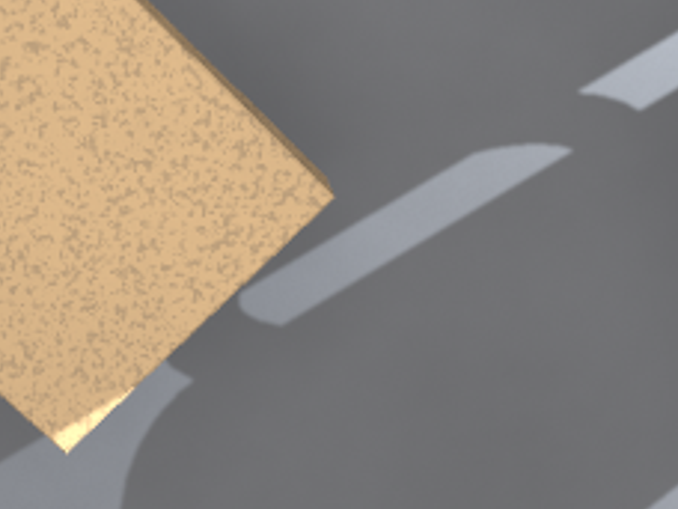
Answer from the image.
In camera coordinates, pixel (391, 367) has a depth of 344 millimeters.
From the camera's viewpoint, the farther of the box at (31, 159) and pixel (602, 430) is pixel (602, 430).
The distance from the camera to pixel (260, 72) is 318 millimeters.
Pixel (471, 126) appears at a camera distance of 328 millimeters.
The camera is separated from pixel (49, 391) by 311 millimeters.
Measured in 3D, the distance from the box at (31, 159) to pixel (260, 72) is 62 millimeters.
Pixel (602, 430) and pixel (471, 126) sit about 92 millimeters from each other.
